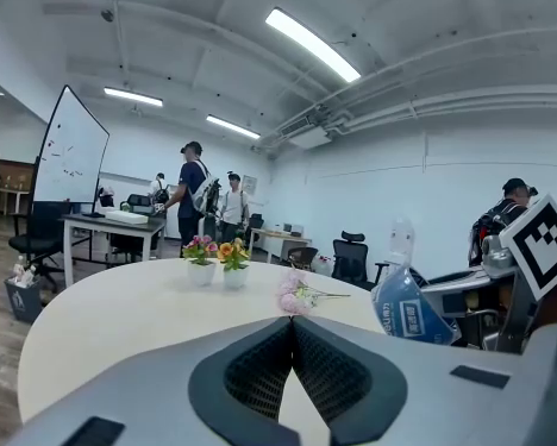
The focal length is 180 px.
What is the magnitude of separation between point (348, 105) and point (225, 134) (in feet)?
11.463

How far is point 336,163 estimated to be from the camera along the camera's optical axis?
12.198ft

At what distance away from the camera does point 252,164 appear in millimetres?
5683

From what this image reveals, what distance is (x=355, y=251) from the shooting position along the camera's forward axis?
2.447m

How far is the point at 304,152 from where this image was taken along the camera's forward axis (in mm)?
4761

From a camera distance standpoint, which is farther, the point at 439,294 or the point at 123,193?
the point at 123,193

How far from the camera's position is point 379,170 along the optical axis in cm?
284.6

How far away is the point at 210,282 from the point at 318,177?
3.965 meters

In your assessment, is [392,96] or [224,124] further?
[224,124]

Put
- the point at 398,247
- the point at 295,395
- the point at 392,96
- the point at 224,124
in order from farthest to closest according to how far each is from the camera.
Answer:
the point at 224,124 → the point at 392,96 → the point at 398,247 → the point at 295,395

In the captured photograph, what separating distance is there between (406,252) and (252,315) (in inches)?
97.55

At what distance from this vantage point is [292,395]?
0.189m

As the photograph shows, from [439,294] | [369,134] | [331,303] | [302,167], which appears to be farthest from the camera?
[302,167]

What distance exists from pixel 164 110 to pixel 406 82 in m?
5.266

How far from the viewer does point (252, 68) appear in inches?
106.83

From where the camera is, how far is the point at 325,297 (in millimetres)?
589

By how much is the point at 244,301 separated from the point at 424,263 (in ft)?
8.539

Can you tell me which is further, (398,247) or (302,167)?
(302,167)

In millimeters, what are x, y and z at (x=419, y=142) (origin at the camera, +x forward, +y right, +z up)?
(2271, 2210, 1322)

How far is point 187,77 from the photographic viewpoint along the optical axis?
2.997 meters

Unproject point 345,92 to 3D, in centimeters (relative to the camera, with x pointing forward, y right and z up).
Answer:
(284.7, 121.8, 247.6)

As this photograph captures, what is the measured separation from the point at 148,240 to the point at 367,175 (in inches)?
132.22

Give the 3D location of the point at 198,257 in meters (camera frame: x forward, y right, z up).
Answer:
(0.515, -0.242, -0.102)
